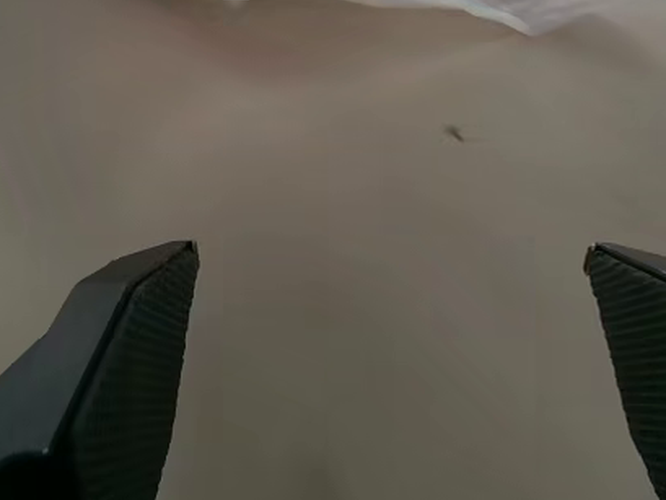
For this photo, is the spot at pixel (137, 326) or the spot at pixel (184, 276) closer to the camera?
Looks like the spot at pixel (137, 326).
What's the distance from my viewpoint to the spot at pixel (640, 261)? Round it.
It's roughly 9 centimeters from the lens.
Could you estimate how far the spot at pixel (531, 28) is from the camera? Round it.
29 centimeters, roughly.
